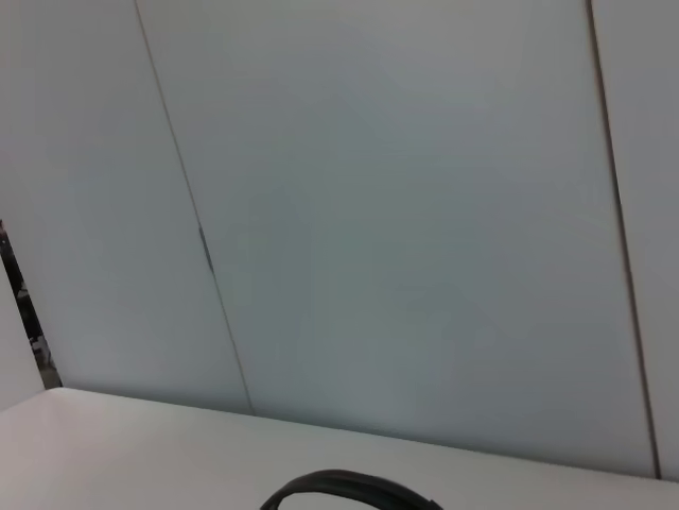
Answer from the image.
* **the point at (502,255) camera distance:** 45.7 centimeters
* **est. distance the point at (413,457) to the point at (502,255):** 18.8 centimeters
* **the point at (413,457) camera distance:** 52.8 centimeters
* **the point at (211,489) camera depth:** 54.8 centimeters
* **the point at (251,234) range from camera:** 60.5 centimeters
* **lens-to-point at (451,411) distance:** 53.0 centimeters
* **the point at (114,422) vs the point at (446,391) closest:** The point at (446,391)
* **dist the point at (251,234) to the point at (211,489):** 22.7 centimeters
